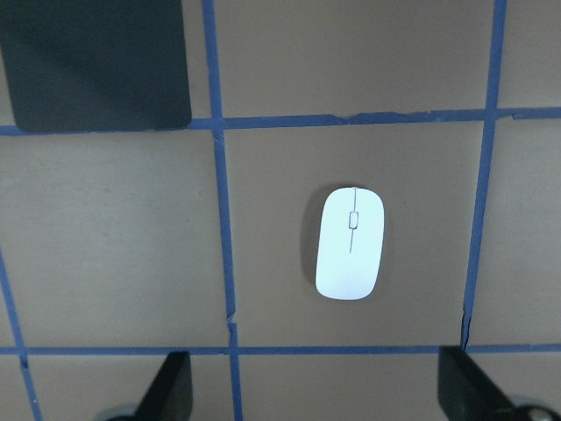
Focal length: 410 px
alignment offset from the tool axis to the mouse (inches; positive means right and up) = [+2.0, +0.7]
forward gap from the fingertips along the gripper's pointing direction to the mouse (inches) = 8.6
